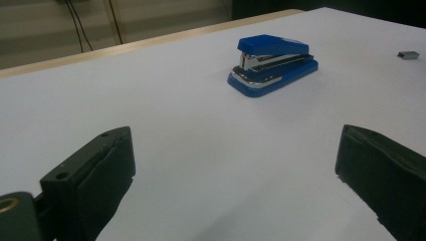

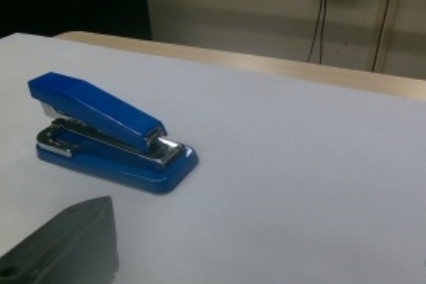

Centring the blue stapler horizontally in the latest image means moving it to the right.
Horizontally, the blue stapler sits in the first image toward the right.
